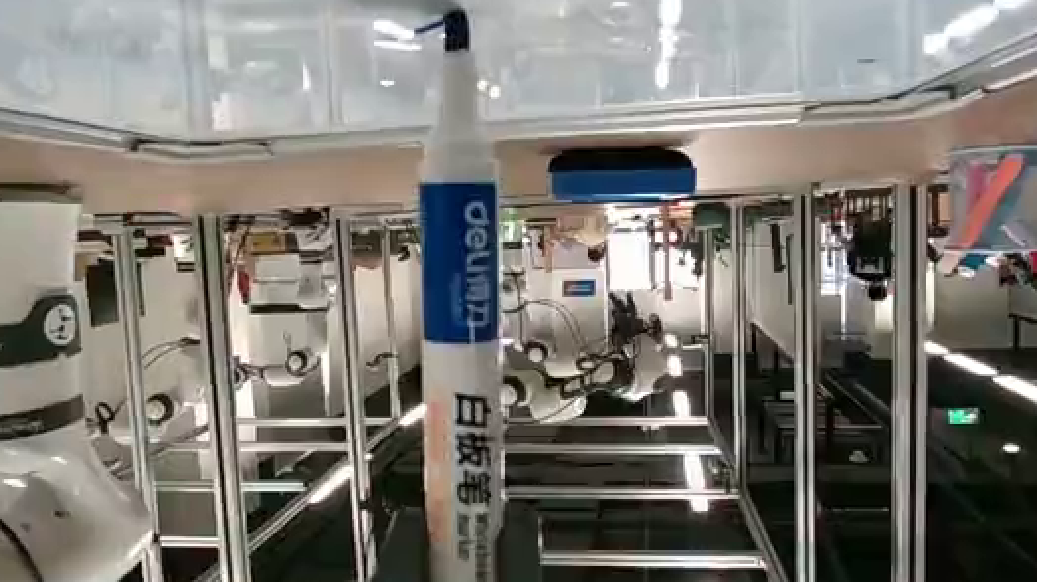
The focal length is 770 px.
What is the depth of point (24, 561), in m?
0.63
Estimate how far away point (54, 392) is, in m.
0.67
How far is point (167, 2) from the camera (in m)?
0.13
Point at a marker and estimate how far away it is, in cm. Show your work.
Location: (460, 171)
Endpoints: (424, 376), (499, 375)
Span in the image = √((499 − 424)² + (376 − 375)²) = 75 px
Physical span ≈ 1.3 cm
Depth = focal length × physical span ÷ span in the image = 770 × 1.3 ÷ 75 = 13.3 cm
